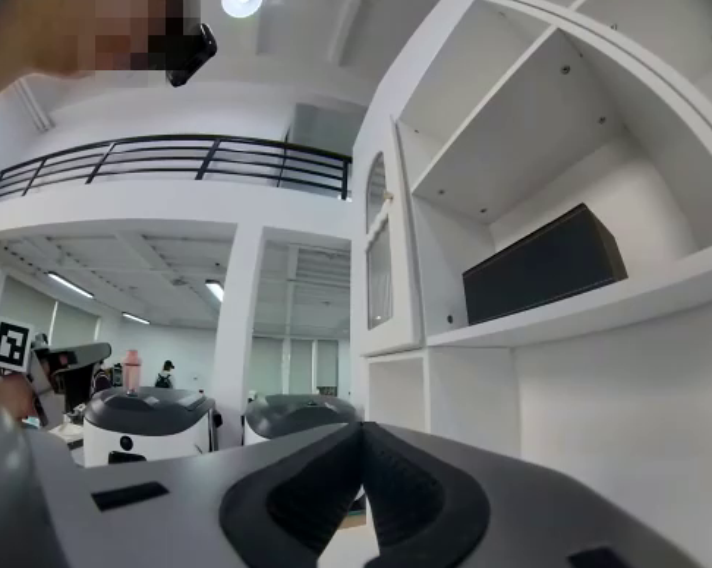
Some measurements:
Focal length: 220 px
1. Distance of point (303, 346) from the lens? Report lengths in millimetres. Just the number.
5871
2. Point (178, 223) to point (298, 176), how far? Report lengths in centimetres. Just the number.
133.1
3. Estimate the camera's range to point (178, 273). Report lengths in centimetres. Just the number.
277.0
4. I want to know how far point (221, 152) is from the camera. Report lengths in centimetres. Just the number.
214.1
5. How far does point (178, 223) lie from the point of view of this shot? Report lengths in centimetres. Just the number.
162.1
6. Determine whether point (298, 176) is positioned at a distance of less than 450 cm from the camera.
yes
